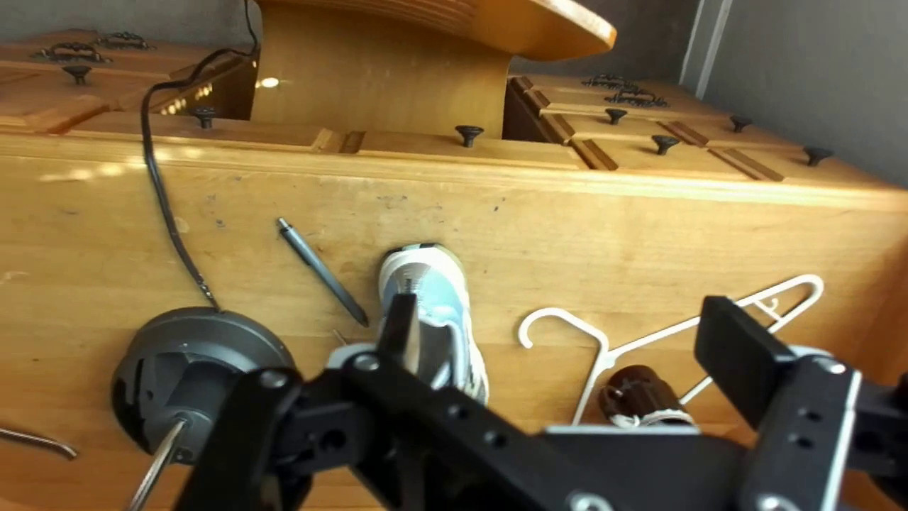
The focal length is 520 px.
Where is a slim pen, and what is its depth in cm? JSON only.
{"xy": [323, 269], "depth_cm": 50.1}
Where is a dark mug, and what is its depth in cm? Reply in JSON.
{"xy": [638, 394], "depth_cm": 53.9}
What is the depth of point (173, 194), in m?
0.46
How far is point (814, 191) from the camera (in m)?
0.51
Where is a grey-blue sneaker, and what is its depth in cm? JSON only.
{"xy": [425, 273], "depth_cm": 45.4}
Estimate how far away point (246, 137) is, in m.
0.50
